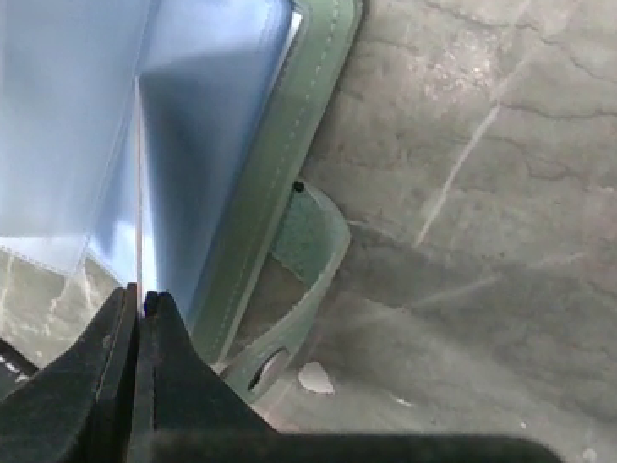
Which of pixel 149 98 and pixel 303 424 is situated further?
pixel 303 424

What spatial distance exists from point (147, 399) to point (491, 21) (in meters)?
0.077

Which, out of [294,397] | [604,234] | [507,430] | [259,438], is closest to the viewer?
[259,438]

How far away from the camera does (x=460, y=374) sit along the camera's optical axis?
0.151 metres

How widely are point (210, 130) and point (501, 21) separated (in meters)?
0.062

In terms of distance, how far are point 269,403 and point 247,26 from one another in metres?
0.098

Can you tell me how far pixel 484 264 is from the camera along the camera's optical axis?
13.7cm

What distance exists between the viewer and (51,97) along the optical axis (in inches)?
6.90

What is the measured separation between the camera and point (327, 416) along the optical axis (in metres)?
0.179

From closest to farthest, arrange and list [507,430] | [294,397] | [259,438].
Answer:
[259,438], [507,430], [294,397]

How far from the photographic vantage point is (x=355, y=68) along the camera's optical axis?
0.444 feet

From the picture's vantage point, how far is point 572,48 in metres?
0.114

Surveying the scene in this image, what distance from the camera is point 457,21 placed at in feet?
0.398

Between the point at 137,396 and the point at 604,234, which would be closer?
the point at 137,396

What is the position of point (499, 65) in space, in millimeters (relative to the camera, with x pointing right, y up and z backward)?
(29, 26, -121)

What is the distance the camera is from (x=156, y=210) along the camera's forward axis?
173mm

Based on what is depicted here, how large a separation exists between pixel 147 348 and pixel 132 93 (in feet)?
0.252

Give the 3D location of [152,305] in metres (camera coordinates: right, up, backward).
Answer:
(-0.028, -0.013, -0.129)

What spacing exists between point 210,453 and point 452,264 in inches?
4.44

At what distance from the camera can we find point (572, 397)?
13.9 cm

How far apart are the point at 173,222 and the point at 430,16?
77 mm

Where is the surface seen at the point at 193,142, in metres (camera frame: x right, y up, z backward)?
(-0.025, 0.019, -0.158)
